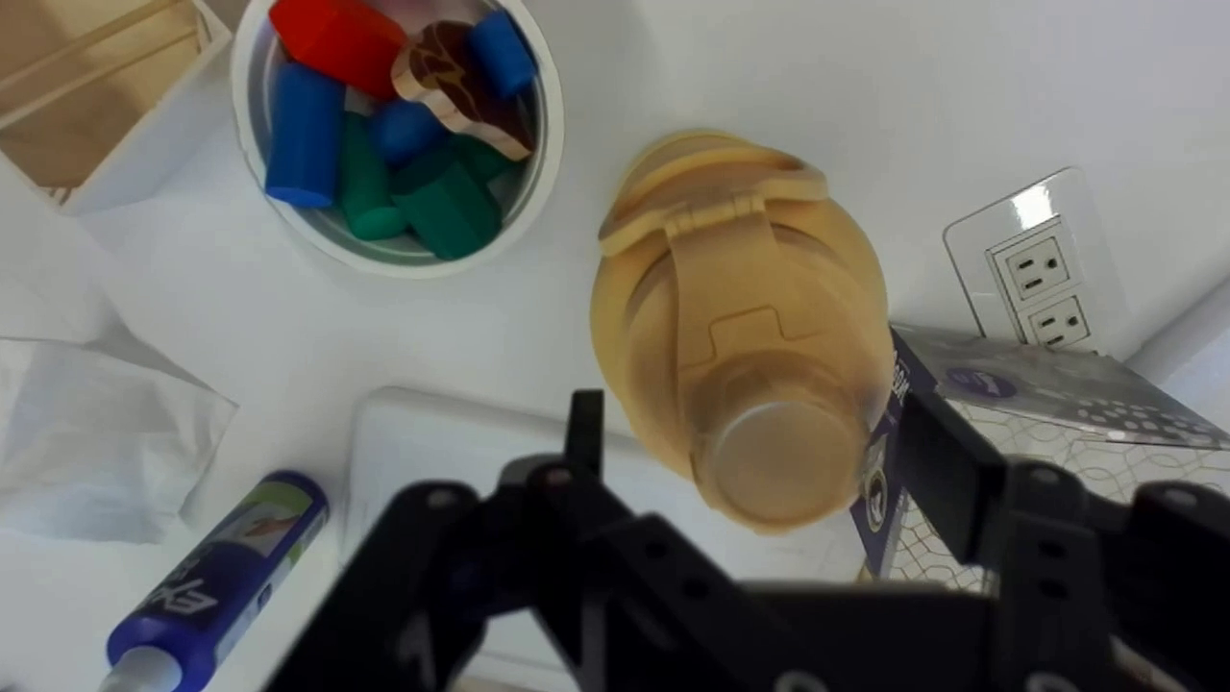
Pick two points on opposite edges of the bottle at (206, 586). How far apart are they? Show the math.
True size ≈ 4.7 cm
Endpoints: (182, 562), (247, 627)
Size in pixels = √((247 - 182)² + (627 - 562)²) = 92 px
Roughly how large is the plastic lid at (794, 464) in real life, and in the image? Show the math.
True size ≈ 3.2 cm
Endpoints: (708, 445), (855, 479)
Size in pixels = √((855 - 708)² + (479 - 445)²) = 151 px
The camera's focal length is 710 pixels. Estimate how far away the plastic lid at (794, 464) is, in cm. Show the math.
Distance = focal length × true size / size in pixels = 710 × 3.2 / 151 = 15.0 cm
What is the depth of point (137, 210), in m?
0.396
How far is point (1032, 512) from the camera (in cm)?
11.0
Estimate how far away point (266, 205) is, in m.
0.392
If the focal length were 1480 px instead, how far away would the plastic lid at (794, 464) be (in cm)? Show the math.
Distance = focal length × true size / size in pixels = 1480 × 3.2 / 151 = 31.4 cm
